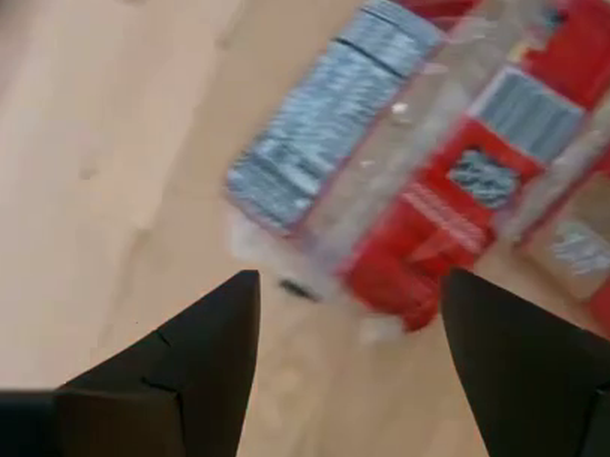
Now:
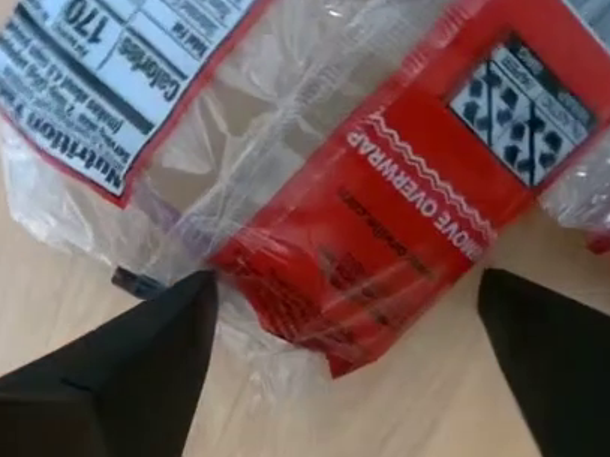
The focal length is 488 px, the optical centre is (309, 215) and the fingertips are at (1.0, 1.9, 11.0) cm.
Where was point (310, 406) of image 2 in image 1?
[394, 350]
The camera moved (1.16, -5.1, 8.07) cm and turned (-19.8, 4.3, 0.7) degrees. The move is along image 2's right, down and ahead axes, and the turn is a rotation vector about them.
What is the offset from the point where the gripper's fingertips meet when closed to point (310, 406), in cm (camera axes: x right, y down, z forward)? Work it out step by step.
Same point in image 1: (394, 350)
Lens distortion: small
With the camera's turn undone = (394, 350) rotated by (19.8, -4.3, -0.7) degrees = (355, 177)
Parallax in y = 177 − 406 = -229 px
Pixels from centre = 177 − 215 = -38 px
Depth = (focal length × move down − pixels from centre × move ahead) / parallax = (488 × (-5.1) − (-38) × 8.07) / (-229) = (-2488.8 − (-306.66)) / (-229) = -2182.14 / (-229) = 9.5 cm
Right of the camera = (x − centre x) × depth / focal length = (310 − 309) × 9.5 / 488 = 0.0 cm
Down from the camera = (y − centre y) × depth / focal length = (406 − 215) × 9.5 / 488 = 3.7 cm
Offset = (right, down, depth) − fingertips = (0.0, 3.7, 9.5) − (1.0, 1.9, 11.0) = (-1.0, 1.8, -1.5) cm
Is that point where the fingertips would close? maybe
